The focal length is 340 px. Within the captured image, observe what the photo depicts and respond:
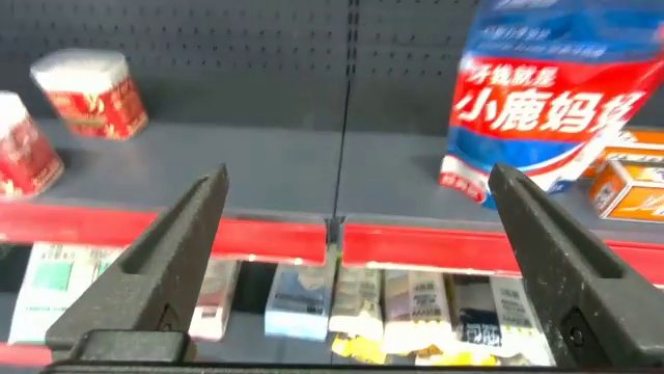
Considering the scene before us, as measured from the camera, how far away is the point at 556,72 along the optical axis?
24.4 cm

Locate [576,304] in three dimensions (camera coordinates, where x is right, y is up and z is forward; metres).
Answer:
(0.059, -0.027, 0.080)

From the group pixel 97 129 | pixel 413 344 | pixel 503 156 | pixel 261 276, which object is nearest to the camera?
pixel 503 156

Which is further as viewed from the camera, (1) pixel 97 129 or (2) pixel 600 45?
(1) pixel 97 129

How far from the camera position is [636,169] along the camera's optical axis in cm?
28.7

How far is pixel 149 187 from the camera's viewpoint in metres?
0.346

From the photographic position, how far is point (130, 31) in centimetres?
51.9

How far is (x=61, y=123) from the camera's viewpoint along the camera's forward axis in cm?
43.5

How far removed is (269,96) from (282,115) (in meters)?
0.056

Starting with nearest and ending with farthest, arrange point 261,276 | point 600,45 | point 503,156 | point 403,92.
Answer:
point 600,45 < point 503,156 < point 403,92 < point 261,276

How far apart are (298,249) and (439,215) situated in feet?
0.432

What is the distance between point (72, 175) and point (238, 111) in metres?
0.195

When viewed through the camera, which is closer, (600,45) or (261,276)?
(600,45)

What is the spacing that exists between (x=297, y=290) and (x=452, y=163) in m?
0.439

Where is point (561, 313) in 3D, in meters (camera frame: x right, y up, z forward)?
(0.059, -0.031, 0.085)

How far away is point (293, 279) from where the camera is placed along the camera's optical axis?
2.205 feet

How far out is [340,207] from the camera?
12.53 inches

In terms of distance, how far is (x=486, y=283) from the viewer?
0.597m

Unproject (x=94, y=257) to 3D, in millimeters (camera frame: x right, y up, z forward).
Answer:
(-440, -130, 662)

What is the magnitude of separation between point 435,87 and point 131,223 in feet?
1.376

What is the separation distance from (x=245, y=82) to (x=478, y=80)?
0.355 metres

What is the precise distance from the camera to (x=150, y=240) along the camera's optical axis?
9.0 centimetres
